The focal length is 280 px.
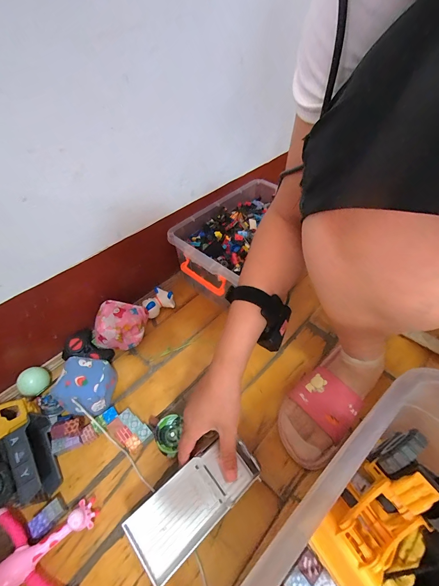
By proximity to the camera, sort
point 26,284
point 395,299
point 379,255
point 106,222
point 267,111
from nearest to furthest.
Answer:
point 379,255 < point 395,299 < point 26,284 < point 106,222 < point 267,111

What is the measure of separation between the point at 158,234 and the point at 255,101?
1.110 ft

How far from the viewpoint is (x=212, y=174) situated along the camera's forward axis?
61.7cm

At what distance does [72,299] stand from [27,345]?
108 mm

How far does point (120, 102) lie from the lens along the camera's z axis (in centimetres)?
40.6

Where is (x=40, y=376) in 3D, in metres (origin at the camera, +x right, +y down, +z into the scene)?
(-0.324, 0.150, 0.512)

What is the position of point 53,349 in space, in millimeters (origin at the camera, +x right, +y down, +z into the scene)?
(-323, 110, 550)

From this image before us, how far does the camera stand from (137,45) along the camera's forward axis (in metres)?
0.369

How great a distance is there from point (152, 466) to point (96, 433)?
0.107m

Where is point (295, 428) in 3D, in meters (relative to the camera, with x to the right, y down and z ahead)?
(0.119, 0.213, 0.445)

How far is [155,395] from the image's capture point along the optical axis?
1.692ft

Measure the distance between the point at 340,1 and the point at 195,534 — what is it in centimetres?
51.7

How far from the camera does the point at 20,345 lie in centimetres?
49.2

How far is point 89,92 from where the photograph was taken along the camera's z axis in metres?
0.353

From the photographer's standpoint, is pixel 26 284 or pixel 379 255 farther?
pixel 26 284

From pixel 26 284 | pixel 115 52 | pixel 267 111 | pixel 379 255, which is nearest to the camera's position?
pixel 379 255

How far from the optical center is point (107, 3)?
0.293 meters

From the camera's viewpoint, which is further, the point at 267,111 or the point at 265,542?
the point at 267,111

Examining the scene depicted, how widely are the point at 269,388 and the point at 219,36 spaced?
594mm

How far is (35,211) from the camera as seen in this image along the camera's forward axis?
1.301 feet

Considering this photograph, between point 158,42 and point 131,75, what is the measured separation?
6.0cm

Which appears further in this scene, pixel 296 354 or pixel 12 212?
pixel 296 354

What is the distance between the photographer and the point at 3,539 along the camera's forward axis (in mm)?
395
